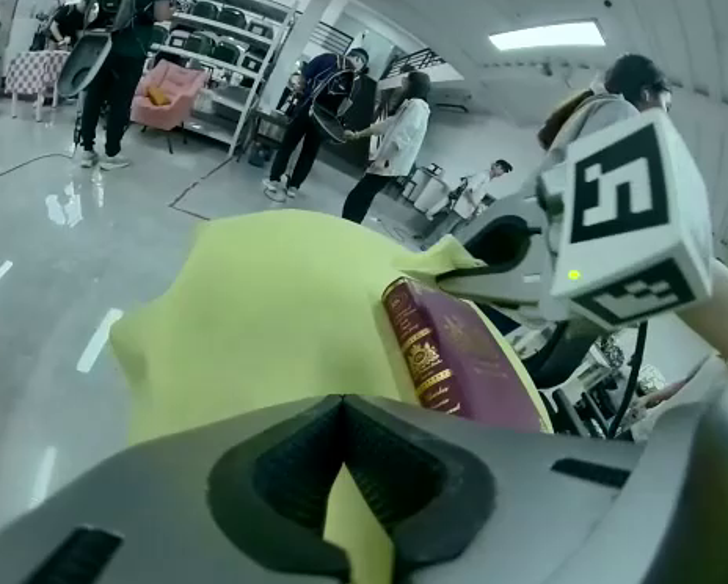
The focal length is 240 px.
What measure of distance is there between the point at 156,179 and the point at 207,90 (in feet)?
5.764

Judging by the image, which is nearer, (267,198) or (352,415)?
(352,415)

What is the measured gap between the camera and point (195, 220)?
4.166ft

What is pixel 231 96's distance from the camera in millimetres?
2144

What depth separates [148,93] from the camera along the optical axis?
50.61 inches

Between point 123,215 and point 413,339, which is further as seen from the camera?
point 123,215

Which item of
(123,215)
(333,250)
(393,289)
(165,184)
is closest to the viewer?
(393,289)

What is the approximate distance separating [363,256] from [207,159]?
2.627 metres

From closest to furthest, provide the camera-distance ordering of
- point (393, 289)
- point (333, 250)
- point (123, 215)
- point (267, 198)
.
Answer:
point (393, 289) → point (333, 250) → point (123, 215) → point (267, 198)

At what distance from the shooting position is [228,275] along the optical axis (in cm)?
19.4

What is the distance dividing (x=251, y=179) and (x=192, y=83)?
4.183ft

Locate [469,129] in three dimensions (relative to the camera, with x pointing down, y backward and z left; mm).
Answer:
(-3056, -3811, -2091)

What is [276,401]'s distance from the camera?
0.143 m

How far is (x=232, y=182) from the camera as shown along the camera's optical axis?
189.1cm

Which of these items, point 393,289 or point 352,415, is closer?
point 352,415

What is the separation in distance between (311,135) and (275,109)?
104.5 centimetres

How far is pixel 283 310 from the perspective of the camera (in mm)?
205

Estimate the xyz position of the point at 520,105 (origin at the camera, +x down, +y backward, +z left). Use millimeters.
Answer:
(-2768, -2703, -2459)

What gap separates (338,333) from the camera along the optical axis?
22.3 cm

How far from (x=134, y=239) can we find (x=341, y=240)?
127.7 centimetres

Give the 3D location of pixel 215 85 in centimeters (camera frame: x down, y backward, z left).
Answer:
(-265.1, -203.9, 183.0)

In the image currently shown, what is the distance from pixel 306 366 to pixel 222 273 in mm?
113

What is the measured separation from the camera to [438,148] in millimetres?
4358
